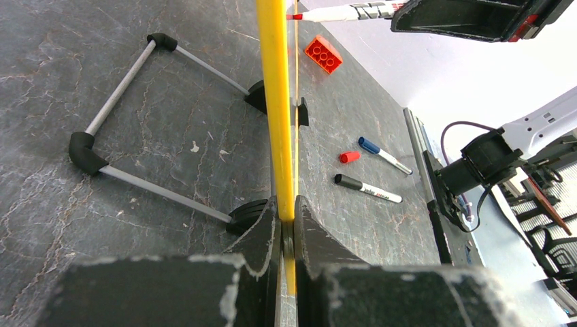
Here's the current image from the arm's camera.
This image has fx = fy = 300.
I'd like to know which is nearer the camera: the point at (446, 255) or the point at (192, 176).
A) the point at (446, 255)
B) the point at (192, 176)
B)
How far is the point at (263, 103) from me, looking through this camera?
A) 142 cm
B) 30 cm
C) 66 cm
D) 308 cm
B)
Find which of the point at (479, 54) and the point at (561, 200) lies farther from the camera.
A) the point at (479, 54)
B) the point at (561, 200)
B)
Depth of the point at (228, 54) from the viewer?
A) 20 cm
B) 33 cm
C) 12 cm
B)
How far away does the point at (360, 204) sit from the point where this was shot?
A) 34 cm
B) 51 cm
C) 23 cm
A)
